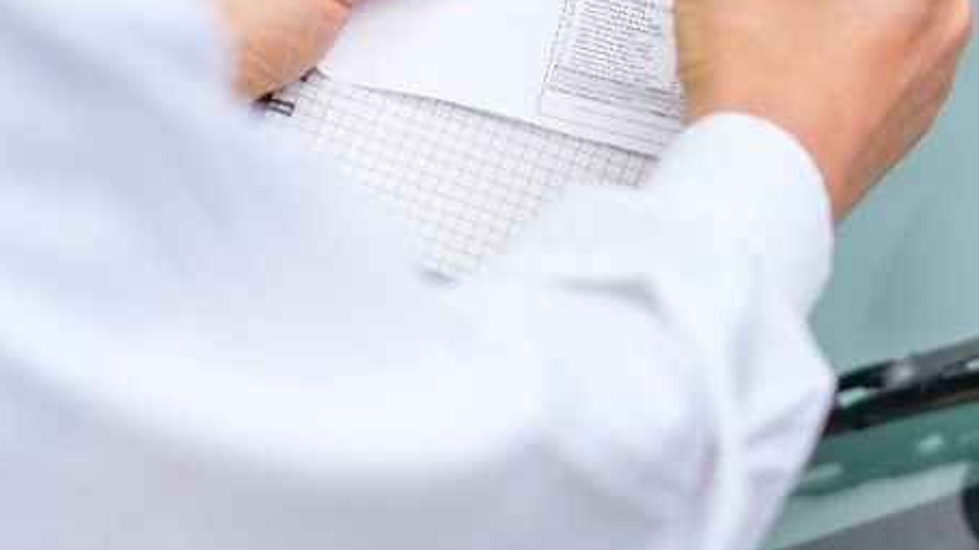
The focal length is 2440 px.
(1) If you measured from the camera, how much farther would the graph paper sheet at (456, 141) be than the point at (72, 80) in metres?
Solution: Approx. 0.341 metres.
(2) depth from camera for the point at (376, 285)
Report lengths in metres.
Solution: Approx. 0.526 metres.
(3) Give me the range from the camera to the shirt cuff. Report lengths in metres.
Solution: Approx. 0.642 metres.
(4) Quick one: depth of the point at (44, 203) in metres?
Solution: Approx. 0.481 metres.
